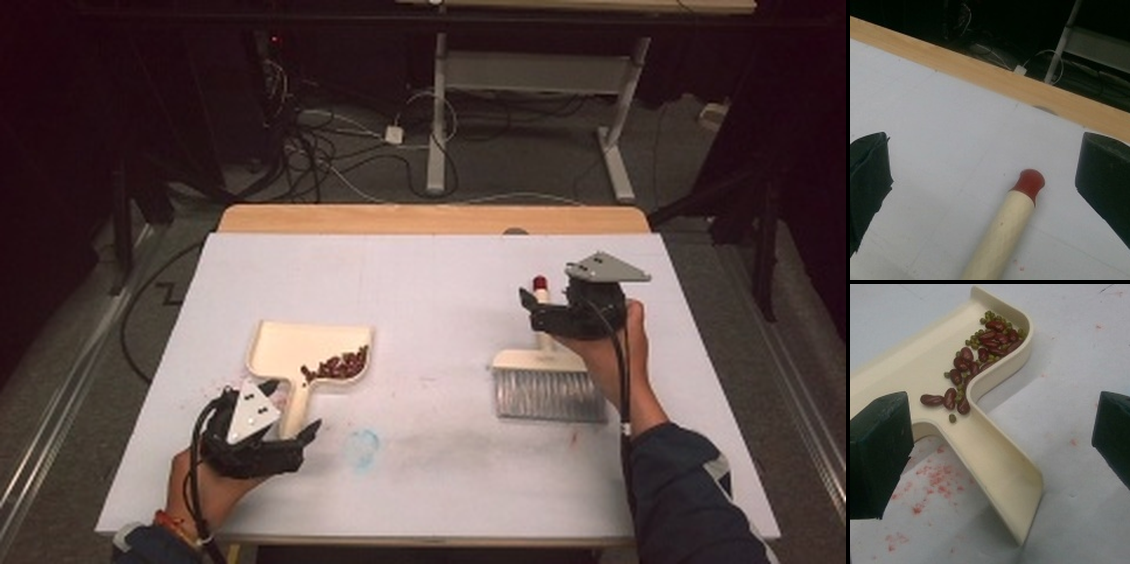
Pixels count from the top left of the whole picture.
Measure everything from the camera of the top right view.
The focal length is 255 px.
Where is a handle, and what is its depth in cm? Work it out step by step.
Pixel: (1004, 228)
Endpoints: (993, 221), (1021, 237)
Size in pixels = sqrt((1021 - 993)**2 + (237 - 221)**2) = 32 px
True size ~ 2.4 cm
Distance = focal length * true size / size in pixels = 255 * 2.4 / 32 = 19.1 cm
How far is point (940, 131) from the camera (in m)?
0.266
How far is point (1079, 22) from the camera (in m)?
1.346
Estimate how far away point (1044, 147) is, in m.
0.263
